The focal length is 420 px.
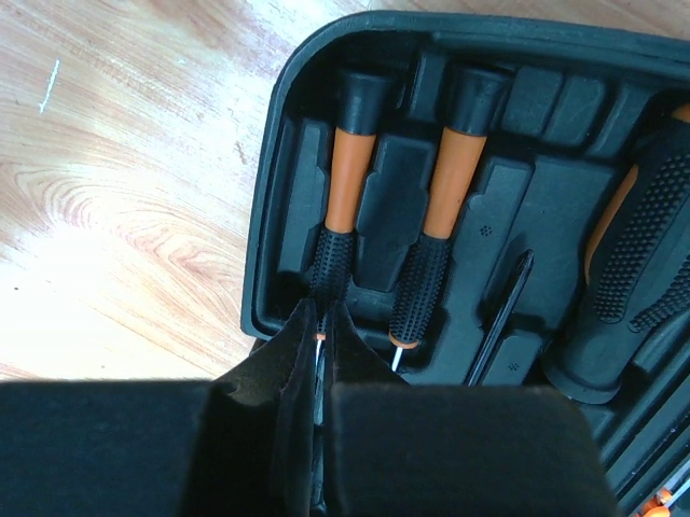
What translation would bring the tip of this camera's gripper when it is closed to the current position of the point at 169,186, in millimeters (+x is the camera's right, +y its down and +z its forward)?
(-60, -46, 11)

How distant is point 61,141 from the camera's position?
15.7 centimetres

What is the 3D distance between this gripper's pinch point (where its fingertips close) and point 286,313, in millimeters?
13

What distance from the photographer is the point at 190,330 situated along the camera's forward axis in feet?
0.651

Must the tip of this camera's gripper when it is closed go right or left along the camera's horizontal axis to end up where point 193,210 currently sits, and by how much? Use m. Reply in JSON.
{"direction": "left", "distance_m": 0.052}

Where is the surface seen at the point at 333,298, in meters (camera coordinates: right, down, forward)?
(-0.003, 0.015, 0.142)

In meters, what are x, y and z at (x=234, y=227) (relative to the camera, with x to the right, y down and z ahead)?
(-0.042, -0.011, 0.165)

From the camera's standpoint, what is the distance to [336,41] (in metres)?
0.100

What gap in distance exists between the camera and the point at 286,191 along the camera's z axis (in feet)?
0.407

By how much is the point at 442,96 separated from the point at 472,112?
15 mm

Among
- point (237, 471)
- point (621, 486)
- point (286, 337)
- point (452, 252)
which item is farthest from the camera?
point (621, 486)

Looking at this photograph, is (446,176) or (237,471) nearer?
(237,471)

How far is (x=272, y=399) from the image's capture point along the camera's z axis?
6.6 centimetres

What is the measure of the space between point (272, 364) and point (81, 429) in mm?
58

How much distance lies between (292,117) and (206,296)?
10.4 cm

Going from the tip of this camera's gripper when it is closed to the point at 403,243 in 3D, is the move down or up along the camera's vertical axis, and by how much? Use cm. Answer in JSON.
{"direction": "up", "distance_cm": 2.3}

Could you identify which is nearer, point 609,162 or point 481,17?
point 481,17

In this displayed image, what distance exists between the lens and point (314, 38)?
0.317 feet

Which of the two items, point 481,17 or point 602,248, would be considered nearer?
point 481,17

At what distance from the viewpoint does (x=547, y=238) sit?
130mm

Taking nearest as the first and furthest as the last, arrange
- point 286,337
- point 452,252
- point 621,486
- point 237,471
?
point 237,471
point 286,337
point 452,252
point 621,486

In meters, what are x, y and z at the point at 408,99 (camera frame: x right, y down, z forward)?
(0.019, -0.045, 0.120)

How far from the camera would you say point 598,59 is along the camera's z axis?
0.300 feet

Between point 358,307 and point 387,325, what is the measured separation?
1.3 centimetres

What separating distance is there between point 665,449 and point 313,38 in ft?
0.588

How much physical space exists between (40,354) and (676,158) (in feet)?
0.940

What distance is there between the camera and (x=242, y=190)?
0.156 m
